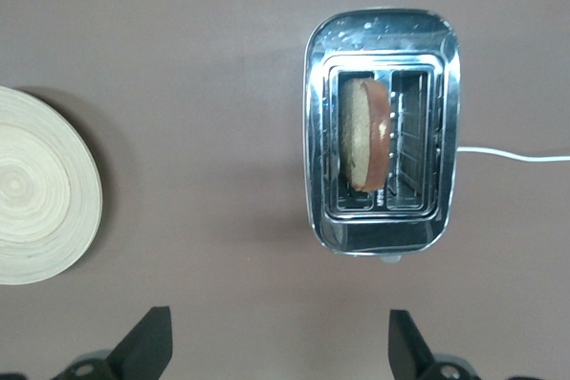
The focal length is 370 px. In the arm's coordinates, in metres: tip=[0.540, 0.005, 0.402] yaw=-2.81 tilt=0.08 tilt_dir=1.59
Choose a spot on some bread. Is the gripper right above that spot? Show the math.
Bread: pixel (364, 96)
Where the gripper would land: (305, 170)
Offset right in the image ~ 0.060 m
Offset up in the image ~ 0.102 m
Image right, in the arm's axes = (cos(yaw), sin(yaw)) = (cos(-2.81), sin(-2.81)) = (-0.946, -0.326)
Image up, in the arm's axes = (-sin(yaw), cos(yaw)) = (0.326, -0.946)
Move = offset right * image right + offset up * image up = 0.060 * (-0.946, -0.326) + 0.102 * (0.326, -0.946) = (-0.024, -0.116) m
Goal = tip + move = (0.540, 0.005) + (-0.024, -0.116) = (0.516, -0.111) m
Length of the move = sqrt((-0.024)**2 + (-0.116)**2) = 0.118 m
Lined up (within 0.02 m)? 0.118 >= 0.02, so no
